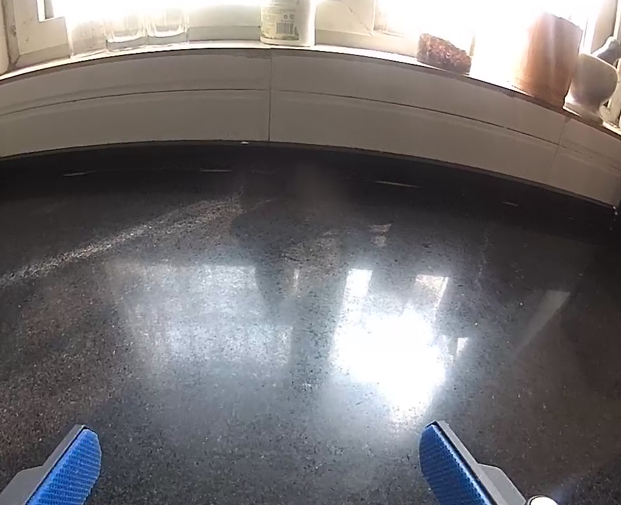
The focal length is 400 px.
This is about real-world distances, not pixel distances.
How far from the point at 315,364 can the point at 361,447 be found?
0.07 meters

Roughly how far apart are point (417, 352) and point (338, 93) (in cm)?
34.8

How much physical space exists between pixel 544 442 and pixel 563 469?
0.093ft

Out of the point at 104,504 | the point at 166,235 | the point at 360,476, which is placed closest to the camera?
the point at 104,504

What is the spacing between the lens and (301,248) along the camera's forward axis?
0.40 meters

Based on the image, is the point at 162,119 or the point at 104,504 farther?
the point at 162,119

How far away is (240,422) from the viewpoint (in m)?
0.24

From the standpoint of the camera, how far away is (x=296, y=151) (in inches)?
20.80

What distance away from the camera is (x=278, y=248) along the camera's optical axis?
1.303 ft

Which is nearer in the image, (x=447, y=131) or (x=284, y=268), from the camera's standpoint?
(x=284, y=268)

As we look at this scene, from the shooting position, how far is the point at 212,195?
0.47 meters

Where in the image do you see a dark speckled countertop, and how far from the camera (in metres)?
[229,360], 0.278 metres

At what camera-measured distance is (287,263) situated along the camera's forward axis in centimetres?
37.9

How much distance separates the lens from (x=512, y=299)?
14.92 inches

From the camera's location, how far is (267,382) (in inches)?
10.49

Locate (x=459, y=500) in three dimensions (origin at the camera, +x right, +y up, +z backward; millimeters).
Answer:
(39, -58, -78)

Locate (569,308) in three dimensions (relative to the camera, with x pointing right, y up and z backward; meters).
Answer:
(0.301, -0.050, -0.383)

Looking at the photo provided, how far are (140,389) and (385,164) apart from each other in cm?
43.1
